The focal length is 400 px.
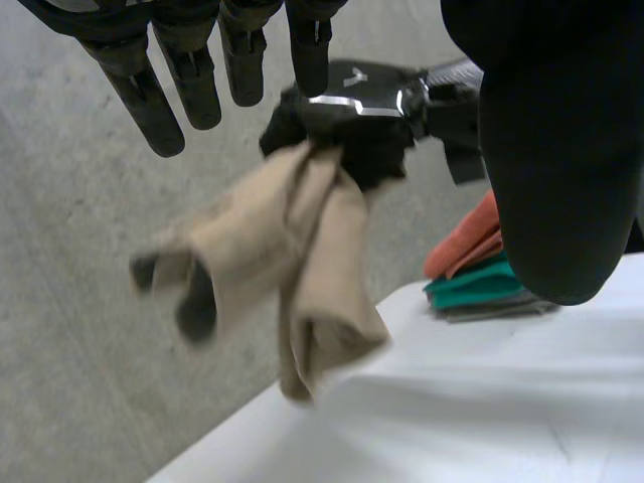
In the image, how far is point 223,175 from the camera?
0.753 m

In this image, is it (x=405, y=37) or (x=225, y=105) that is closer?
(x=225, y=105)

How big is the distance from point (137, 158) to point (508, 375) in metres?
0.642

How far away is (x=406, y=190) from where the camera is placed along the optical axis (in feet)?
3.483

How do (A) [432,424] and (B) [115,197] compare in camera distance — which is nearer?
(A) [432,424]

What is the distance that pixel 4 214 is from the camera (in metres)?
0.546

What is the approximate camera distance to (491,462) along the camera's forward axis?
348 mm

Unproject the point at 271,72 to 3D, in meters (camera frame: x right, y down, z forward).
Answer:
(-0.113, -0.375, 0.858)

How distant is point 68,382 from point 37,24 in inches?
21.54

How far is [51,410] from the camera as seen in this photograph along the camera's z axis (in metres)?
0.542

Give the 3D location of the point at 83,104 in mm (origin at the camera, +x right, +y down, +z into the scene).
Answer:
(-384, -226, 627)

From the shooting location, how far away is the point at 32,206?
1.857 ft

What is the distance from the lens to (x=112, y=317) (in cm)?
60.4

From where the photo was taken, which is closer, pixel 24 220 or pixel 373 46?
pixel 24 220

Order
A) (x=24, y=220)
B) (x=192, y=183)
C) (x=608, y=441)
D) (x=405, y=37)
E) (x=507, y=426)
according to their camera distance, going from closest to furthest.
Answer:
(x=608, y=441), (x=507, y=426), (x=24, y=220), (x=192, y=183), (x=405, y=37)

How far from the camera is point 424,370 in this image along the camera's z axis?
54.5cm

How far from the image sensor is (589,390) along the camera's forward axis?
38.1cm

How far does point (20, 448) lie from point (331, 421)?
16.19 inches

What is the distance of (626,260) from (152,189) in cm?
76.3

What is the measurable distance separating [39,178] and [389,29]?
974mm

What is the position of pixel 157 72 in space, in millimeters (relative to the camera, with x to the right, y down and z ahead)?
(-298, -309, 705)

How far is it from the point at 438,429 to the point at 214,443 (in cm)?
36.8

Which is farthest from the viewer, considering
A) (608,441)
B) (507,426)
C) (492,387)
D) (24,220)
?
(24,220)
